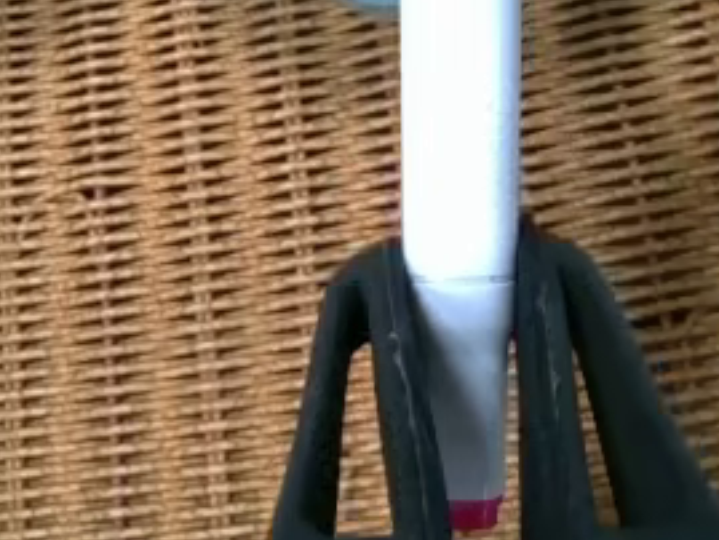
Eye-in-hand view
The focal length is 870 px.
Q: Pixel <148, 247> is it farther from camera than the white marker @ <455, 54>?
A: Yes.
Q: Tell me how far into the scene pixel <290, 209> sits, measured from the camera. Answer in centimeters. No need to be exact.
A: About 23 cm.
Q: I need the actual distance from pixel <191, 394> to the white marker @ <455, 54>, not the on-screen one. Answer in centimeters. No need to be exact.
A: About 14 cm.
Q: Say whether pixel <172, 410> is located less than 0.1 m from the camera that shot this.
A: No.
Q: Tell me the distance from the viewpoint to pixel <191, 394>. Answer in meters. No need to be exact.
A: About 0.22 m.
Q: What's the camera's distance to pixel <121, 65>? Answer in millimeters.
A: About 249 mm.
